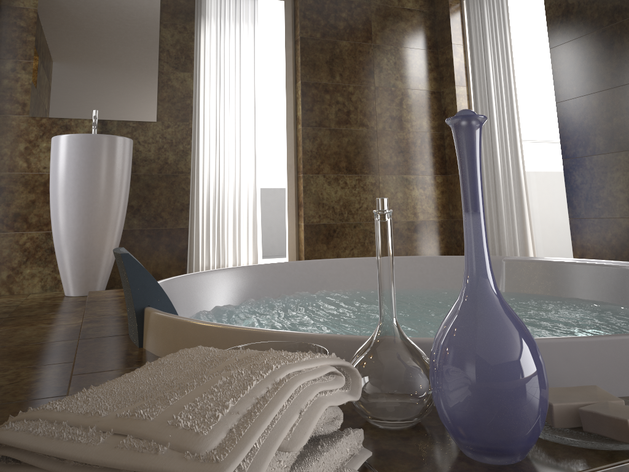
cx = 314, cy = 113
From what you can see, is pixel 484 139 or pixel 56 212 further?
pixel 484 139

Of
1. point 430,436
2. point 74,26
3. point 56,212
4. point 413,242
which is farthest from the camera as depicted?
point 413,242

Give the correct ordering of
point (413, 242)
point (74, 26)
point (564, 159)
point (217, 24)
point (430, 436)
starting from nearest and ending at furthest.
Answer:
1. point (430, 436)
2. point (564, 159)
3. point (74, 26)
4. point (217, 24)
5. point (413, 242)

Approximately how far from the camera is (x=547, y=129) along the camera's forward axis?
4.19m

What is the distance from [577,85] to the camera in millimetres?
3202

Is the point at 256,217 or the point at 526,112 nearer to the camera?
the point at 256,217

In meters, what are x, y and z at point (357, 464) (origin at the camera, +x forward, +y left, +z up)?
(0.57, -0.05, -0.38)

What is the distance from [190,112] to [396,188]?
170 cm

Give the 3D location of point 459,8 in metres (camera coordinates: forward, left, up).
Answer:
(4.50, -1.23, 0.89)

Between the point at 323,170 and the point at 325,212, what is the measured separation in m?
0.31

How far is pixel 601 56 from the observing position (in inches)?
120

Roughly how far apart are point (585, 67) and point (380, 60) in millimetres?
1617

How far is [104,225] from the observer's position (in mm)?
3010

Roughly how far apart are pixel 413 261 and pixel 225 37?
220 centimetres

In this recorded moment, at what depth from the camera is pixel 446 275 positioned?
2.40 m

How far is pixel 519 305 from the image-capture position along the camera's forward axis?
1.87 metres

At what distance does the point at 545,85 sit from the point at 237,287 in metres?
3.17

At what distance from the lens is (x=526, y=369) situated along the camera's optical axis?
59 cm

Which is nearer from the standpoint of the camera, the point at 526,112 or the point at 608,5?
the point at 608,5

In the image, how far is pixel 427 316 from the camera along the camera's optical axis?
1.67 metres

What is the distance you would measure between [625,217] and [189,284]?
234 centimetres

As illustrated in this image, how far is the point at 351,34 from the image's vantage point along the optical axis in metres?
4.30

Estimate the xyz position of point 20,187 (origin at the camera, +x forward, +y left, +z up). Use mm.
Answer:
(3241, 1795, -447)
